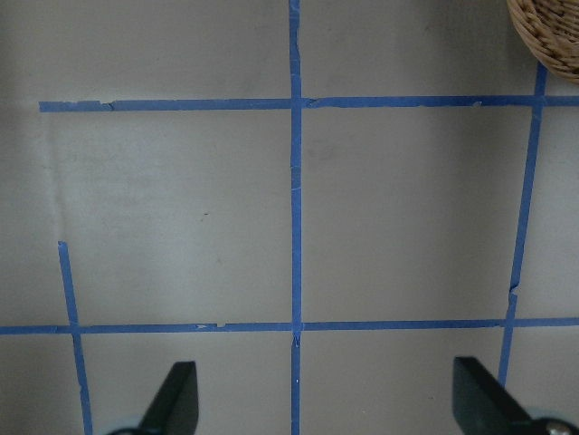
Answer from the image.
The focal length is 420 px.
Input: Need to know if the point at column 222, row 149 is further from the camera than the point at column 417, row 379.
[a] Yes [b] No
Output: b
